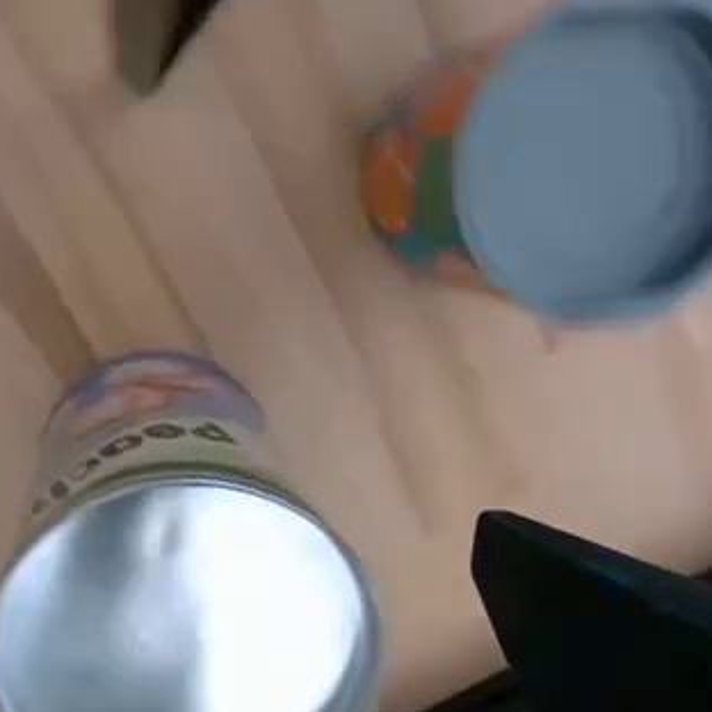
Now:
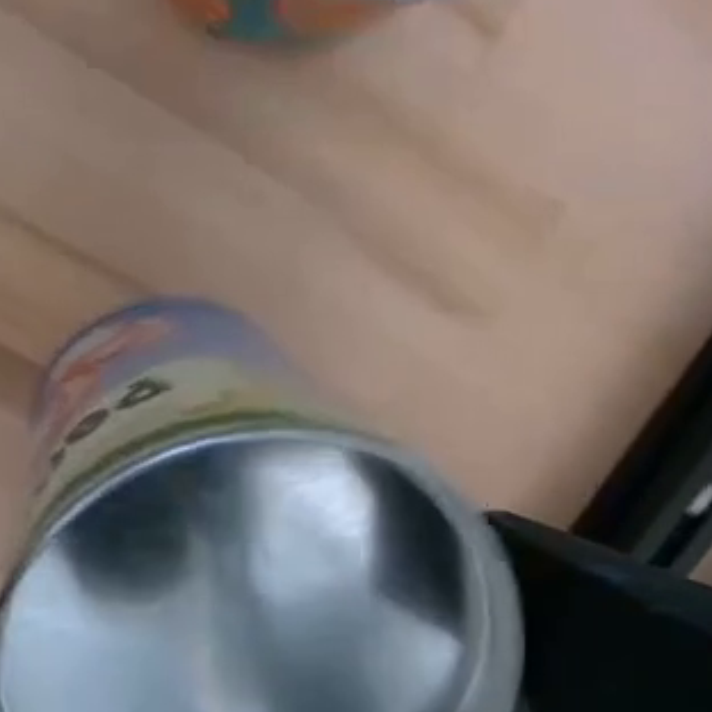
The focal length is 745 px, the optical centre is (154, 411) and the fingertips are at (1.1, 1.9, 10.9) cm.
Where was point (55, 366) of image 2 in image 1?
[117, 366]
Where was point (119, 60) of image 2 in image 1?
[300, 207]
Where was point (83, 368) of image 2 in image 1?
[152, 384]
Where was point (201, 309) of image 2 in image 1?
[241, 390]
